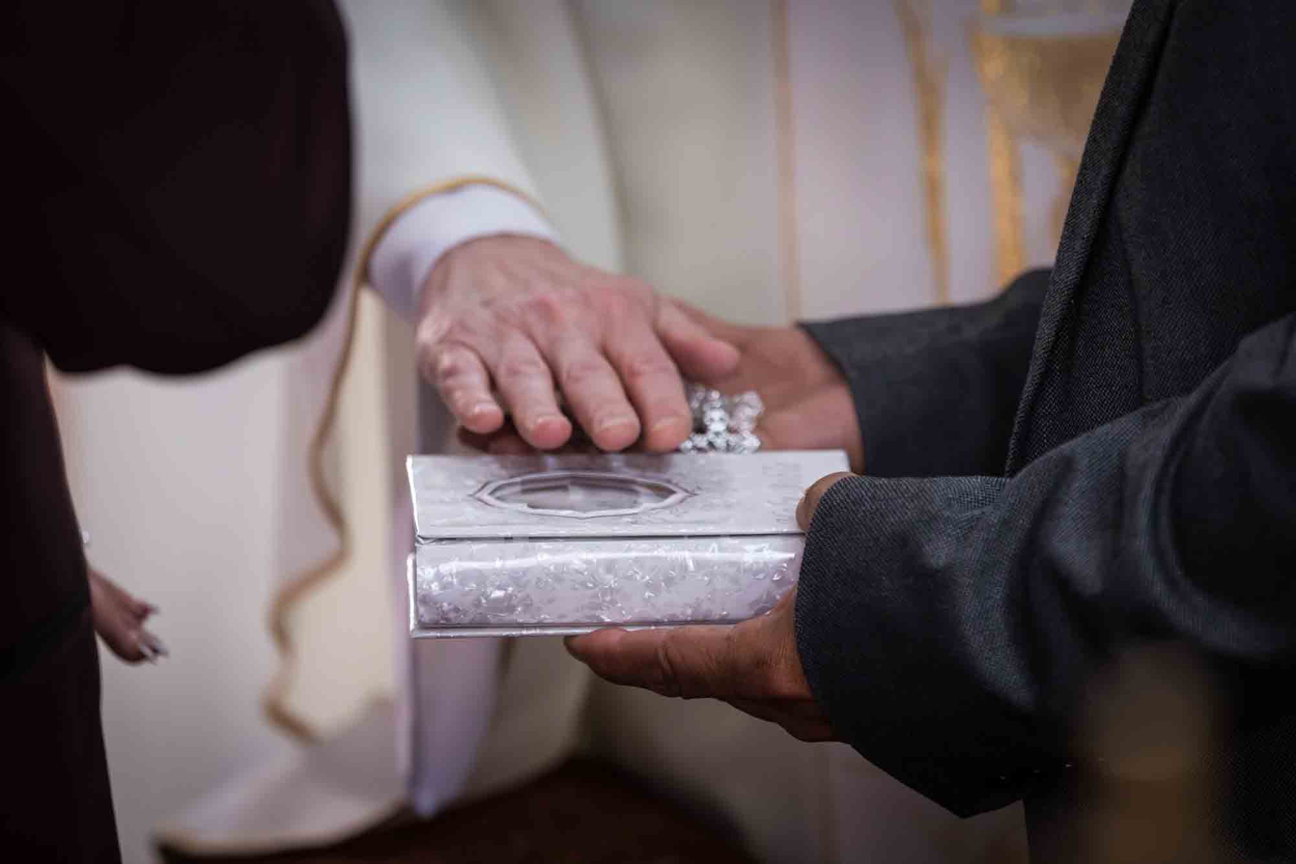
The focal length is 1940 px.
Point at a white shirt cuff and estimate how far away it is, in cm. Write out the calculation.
Pixel: (443, 236)
Edge pixels: (368, 277), (520, 198)
Size in the image = √((520 - 368)² + (277 - 198)²) = 171 px
True size ≈ 9.9 cm
Distance from the camera = focal length · true size / size in the image = 1940 · 9.9 / 171 = 112.3 cm
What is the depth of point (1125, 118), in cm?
81.7
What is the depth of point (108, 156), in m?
0.715
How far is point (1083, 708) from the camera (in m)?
0.746
